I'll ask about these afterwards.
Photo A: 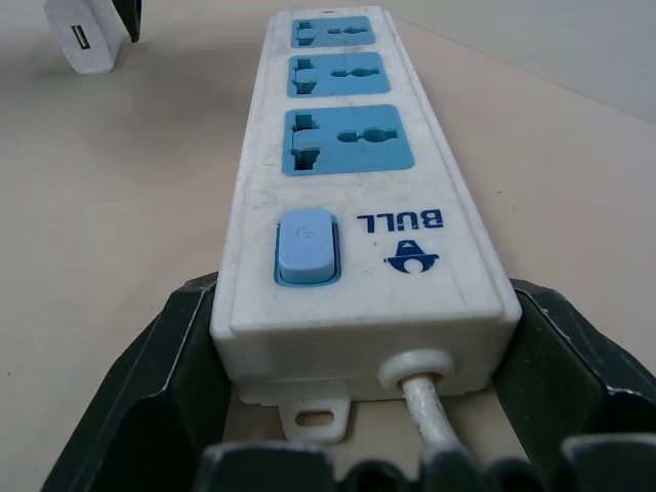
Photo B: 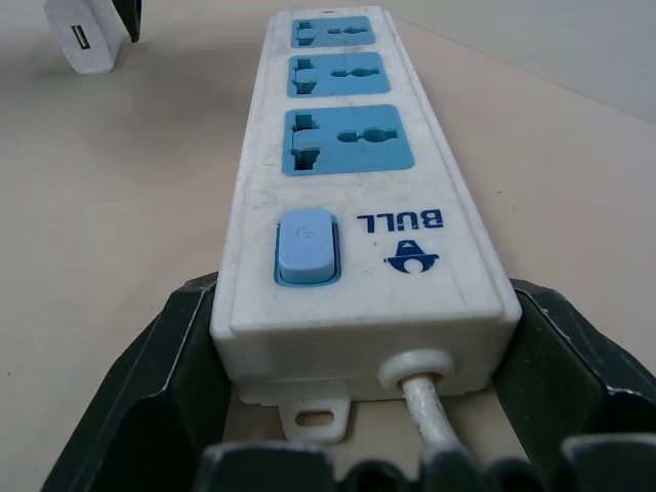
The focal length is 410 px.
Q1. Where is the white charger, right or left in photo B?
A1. left

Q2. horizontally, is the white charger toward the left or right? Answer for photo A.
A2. left

